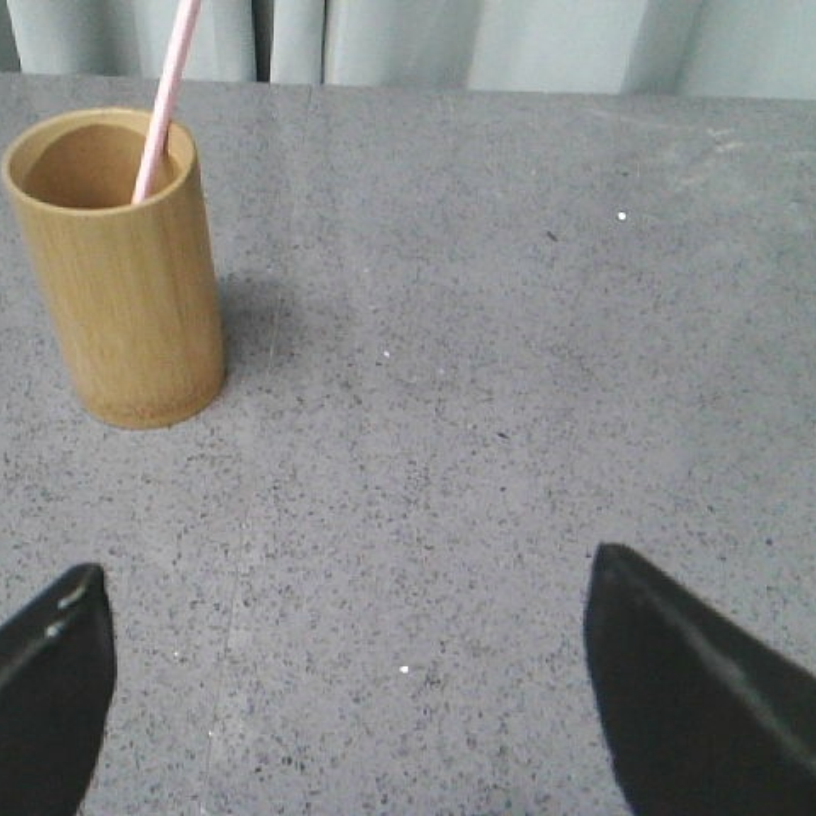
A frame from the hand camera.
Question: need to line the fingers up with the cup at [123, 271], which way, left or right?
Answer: My answer: left.

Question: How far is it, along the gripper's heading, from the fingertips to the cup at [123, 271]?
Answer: 23.4 centimeters from the fingertips.

